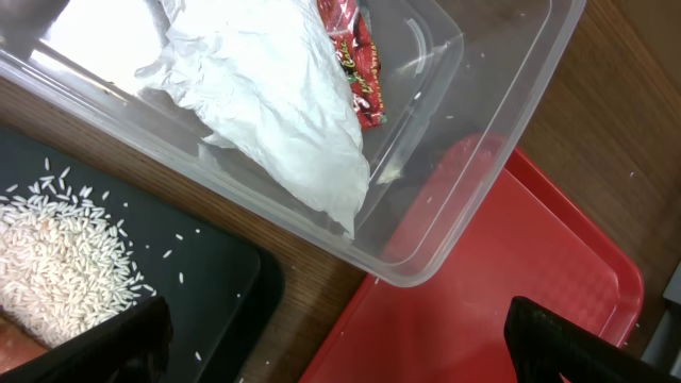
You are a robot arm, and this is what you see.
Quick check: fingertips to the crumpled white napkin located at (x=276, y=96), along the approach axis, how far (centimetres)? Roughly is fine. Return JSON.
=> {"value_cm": 12}
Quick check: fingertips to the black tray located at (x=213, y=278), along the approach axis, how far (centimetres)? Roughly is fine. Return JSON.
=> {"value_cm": 11}
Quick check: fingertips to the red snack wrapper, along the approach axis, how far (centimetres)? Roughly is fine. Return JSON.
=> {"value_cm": 17}
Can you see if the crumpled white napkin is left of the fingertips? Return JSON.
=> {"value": true}
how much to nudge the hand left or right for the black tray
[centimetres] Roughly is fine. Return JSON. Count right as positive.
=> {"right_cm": -8}
